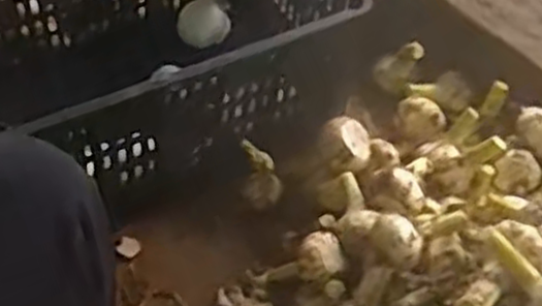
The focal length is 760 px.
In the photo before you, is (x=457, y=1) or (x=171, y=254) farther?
(x=457, y=1)

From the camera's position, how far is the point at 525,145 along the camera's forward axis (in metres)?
0.983

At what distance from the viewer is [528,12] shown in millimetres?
1086

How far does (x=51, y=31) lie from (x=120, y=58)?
0.114m

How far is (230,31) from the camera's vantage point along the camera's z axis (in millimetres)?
1150

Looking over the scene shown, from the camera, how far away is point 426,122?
102.8cm

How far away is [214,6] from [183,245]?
14.41 inches

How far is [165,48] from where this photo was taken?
113.9 centimetres

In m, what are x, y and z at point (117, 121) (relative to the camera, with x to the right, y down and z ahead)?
(-0.163, -0.033, 0.804)

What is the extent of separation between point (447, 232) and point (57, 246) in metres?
0.499

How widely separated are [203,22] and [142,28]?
98mm

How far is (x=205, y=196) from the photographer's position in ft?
3.057

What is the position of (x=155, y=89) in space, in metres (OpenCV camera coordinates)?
(-0.118, -0.065, 0.774)

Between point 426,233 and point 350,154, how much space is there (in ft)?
0.509

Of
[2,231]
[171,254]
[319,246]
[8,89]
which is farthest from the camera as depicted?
[8,89]

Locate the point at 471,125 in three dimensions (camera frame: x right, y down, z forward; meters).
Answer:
(0.256, -0.035, 0.995)

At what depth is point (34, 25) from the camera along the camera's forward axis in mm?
1038

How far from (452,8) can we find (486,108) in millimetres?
146

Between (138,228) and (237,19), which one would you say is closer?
(138,228)

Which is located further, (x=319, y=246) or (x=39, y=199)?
(x=319, y=246)

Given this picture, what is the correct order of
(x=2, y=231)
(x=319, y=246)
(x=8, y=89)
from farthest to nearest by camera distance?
(x=8, y=89)
(x=319, y=246)
(x=2, y=231)

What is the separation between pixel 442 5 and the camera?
3.474ft

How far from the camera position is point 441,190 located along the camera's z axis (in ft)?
2.999
